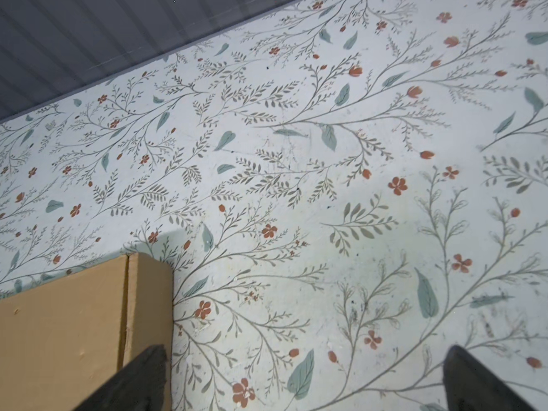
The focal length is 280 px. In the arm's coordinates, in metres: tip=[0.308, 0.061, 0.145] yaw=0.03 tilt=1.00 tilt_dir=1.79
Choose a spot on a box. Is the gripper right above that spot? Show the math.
Box: pixel (28, 368)
Where the gripper would land: (352, 362)
Error right in the image ≈ -0.258 m
Error up in the image ≈ -0.002 m
Image right, in the arm's axes = (cos(yaw), sin(yaw)) = (cos(0.03), sin(0.03)) = (1.000, 0.030)
Image up, in the arm's axes = (-sin(yaw), cos(yaw)) = (-0.030, 1.000)
Move = error right · image right + error up · image up = -0.258 · (1.000, 0.030) + (-0.002) · (-0.030, 1.000) = (-0.258, -0.010) m
Target = tip + move = (0.308, 0.061) + (-0.258, -0.010) = (0.050, 0.051) m
Distance to move = √((-0.258)² + (-0.010)²) = 0.258 m
Lined up (within 0.02 m)? 0.258 ≥ 0.02, so no
